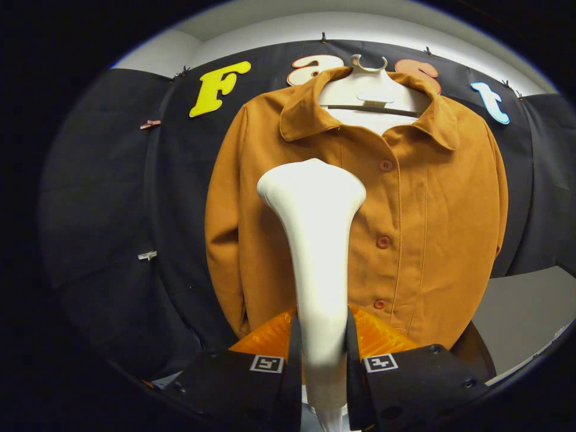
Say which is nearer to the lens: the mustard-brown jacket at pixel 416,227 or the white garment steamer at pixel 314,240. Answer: the white garment steamer
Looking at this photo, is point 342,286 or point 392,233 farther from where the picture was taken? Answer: point 392,233
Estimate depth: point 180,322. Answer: approximately 79.5 centimetres
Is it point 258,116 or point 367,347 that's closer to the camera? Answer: point 367,347
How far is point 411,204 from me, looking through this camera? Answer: approximately 18.4 centimetres
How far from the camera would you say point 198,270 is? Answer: approximately 77.1 centimetres
